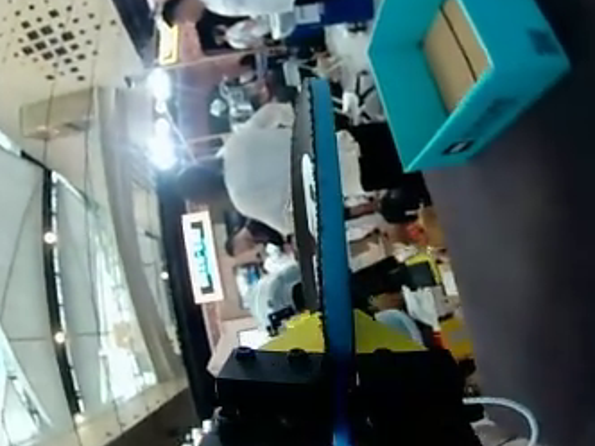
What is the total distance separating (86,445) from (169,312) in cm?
350.0

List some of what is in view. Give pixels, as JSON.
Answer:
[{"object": "insole", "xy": [319, 253]}]

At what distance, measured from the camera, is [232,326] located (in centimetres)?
754.5

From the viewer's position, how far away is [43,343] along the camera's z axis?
14.713 feet

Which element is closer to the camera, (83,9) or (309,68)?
(309,68)

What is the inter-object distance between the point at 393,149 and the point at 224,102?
3.532 meters

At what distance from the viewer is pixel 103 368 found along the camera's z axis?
5.512 metres

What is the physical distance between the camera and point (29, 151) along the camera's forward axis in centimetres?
523.8

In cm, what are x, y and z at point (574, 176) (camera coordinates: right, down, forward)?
(38.4, -5.4, 42.1)

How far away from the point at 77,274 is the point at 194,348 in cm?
294.5

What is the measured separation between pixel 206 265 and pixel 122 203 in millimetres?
2167

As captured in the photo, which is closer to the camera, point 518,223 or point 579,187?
point 579,187

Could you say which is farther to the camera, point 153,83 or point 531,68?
point 153,83

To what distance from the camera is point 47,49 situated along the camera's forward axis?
17.073 feet

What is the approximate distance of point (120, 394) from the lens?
5639 mm

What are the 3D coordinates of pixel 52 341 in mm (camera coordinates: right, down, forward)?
(-3749, 1906, 4688)

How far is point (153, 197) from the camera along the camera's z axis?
738.0 centimetres

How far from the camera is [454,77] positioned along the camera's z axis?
2.197 ft
